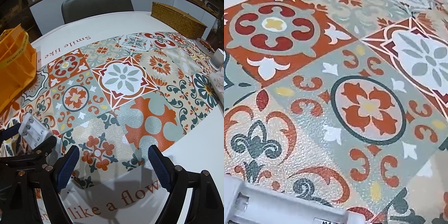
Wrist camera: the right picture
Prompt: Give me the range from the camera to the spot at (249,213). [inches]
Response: 3.9 in

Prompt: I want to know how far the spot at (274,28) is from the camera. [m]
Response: 0.186 m

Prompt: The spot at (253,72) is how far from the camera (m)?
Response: 0.156 m

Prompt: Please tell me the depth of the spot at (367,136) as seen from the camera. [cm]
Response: 14.8 cm

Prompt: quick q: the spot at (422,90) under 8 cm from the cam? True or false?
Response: false

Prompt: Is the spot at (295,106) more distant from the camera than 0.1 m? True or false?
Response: true

